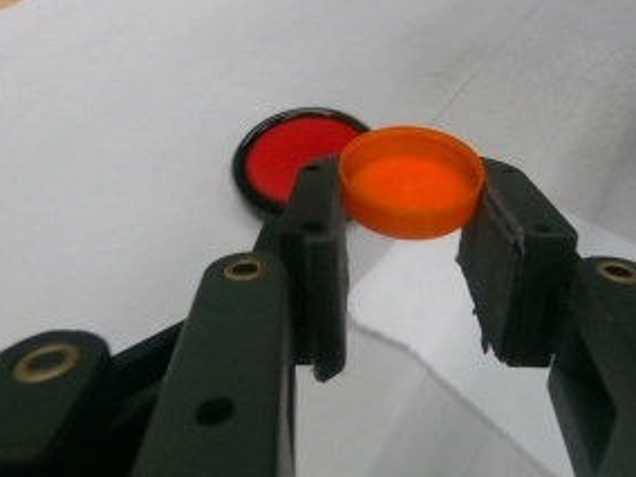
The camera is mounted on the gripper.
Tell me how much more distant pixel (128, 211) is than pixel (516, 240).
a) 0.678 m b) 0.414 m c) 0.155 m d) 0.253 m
c
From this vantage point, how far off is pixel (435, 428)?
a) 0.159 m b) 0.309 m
a
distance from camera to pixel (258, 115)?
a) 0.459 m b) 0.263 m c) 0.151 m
b
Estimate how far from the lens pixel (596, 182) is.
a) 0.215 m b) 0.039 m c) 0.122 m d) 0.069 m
a
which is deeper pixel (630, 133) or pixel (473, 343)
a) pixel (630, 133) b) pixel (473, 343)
a
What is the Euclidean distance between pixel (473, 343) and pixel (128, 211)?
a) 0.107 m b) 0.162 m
b
